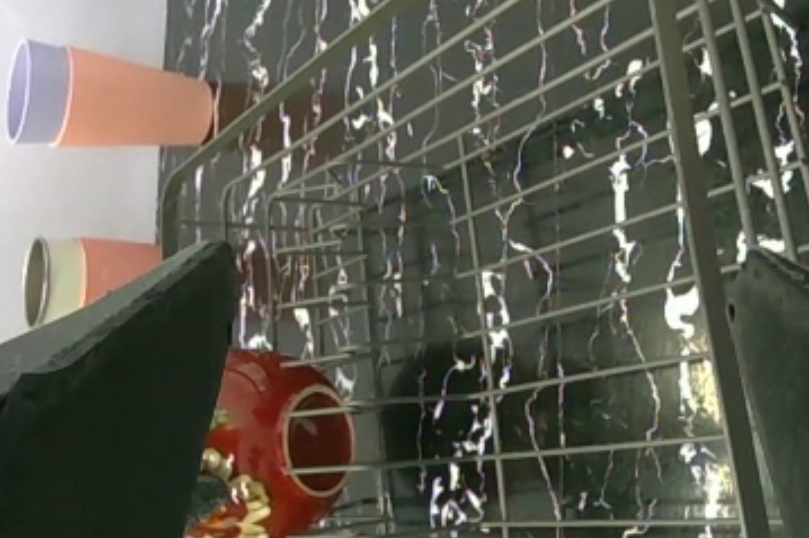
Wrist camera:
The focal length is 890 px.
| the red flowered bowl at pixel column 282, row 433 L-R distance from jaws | 0.104 metres left |
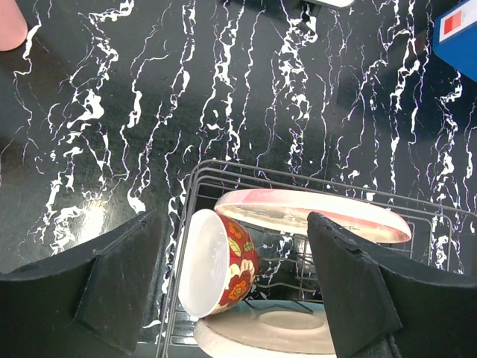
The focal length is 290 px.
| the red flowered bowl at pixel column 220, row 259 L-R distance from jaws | 0.017 metres left |
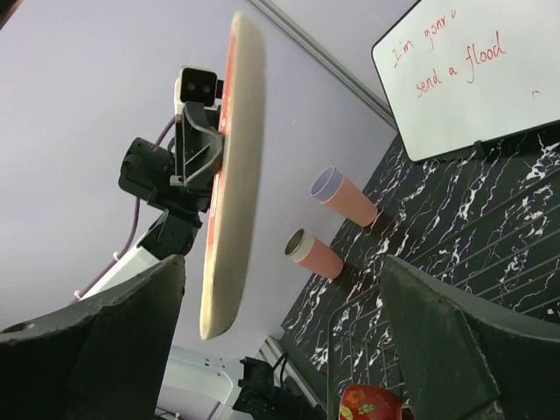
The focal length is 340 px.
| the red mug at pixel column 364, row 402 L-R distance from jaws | 0.097 metres right |
